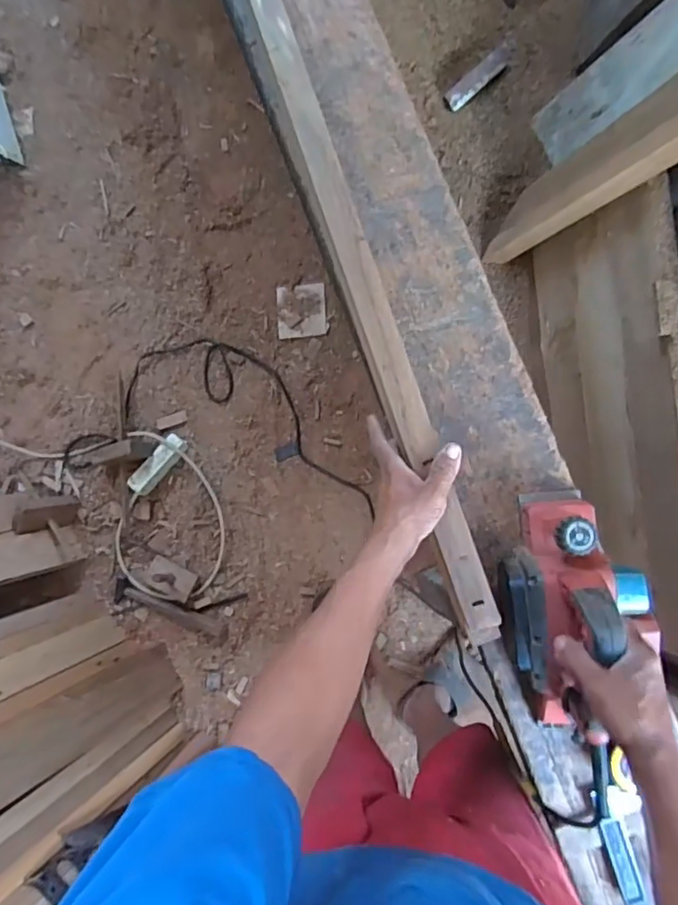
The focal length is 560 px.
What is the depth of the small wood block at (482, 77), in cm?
111.8
